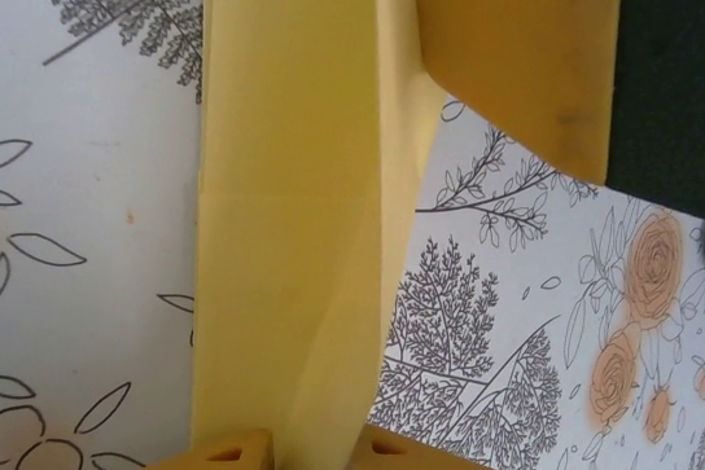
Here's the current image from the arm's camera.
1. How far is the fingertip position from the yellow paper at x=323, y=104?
roughly 61 mm
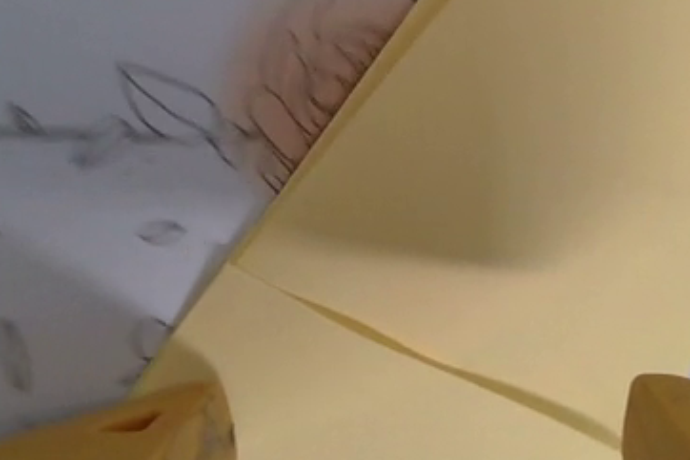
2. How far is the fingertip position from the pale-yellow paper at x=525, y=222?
roughly 31 mm
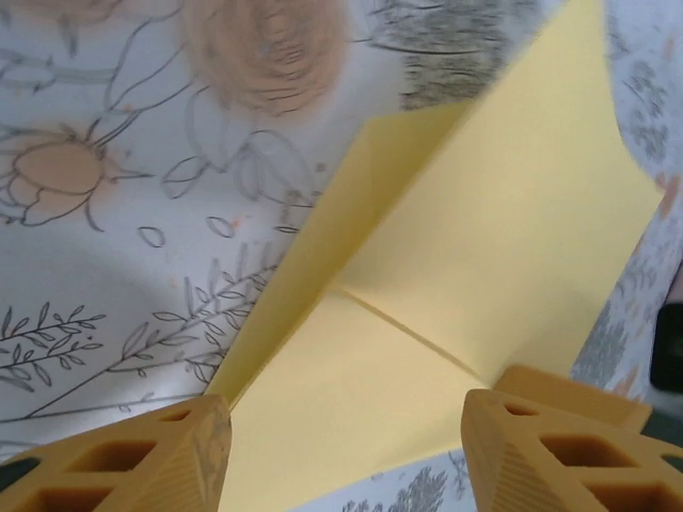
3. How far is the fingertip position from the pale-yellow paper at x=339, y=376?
roughly 37 mm
